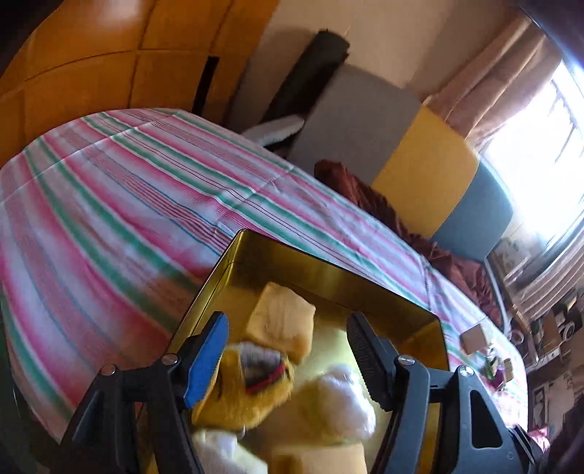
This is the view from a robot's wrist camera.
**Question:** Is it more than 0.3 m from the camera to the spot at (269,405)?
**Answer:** No

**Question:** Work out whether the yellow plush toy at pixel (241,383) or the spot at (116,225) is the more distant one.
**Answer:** spot at (116,225)

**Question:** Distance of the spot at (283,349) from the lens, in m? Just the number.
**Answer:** 0.164

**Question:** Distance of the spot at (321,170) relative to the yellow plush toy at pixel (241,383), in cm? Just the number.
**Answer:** 47.9

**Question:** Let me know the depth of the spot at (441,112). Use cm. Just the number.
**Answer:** 71.3

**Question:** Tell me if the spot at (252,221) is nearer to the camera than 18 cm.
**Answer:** No

